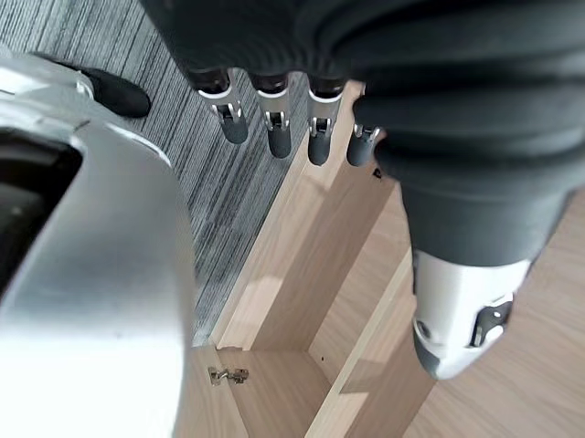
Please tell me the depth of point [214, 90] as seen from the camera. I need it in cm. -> Estimated at 12.4 cm.
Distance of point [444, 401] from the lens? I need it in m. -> I'd estimate 0.627 m.
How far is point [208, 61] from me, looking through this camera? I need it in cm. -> Somewhere near 7.9 cm.
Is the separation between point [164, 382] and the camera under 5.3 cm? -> no
